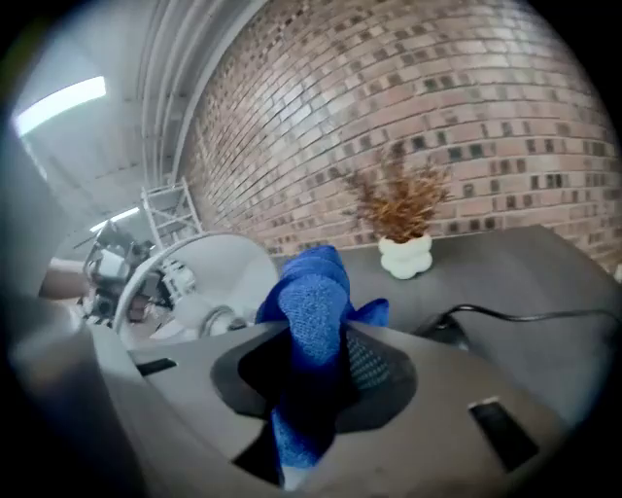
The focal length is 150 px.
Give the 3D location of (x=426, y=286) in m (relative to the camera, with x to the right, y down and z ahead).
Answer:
(0.219, 0.076, 0.234)

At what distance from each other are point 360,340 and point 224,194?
1442 mm

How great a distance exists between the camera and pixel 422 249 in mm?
252

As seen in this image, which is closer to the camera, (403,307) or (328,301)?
(328,301)

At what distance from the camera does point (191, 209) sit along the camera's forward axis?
5.936ft

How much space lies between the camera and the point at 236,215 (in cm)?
116.9

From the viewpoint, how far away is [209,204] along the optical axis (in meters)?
1.452

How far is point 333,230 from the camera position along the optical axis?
699 mm

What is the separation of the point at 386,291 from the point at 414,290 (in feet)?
0.181

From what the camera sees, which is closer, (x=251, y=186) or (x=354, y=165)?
(x=354, y=165)

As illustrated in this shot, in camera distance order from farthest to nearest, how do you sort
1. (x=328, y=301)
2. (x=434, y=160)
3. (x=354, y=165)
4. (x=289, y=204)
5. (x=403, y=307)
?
(x=289, y=204) > (x=354, y=165) > (x=434, y=160) > (x=403, y=307) > (x=328, y=301)

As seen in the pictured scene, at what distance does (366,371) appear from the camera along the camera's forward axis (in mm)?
64

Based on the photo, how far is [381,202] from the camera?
222mm

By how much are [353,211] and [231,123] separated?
1.038 m

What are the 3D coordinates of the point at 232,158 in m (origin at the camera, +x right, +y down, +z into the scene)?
(-0.578, -0.650, 0.901)

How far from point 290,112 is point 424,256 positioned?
2.589ft

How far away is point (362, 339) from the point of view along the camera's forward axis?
7.2 cm

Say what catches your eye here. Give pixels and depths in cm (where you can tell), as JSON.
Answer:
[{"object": "cloth", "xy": [315, 311], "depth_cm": 8.9}, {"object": "shade", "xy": [210, 266]}]
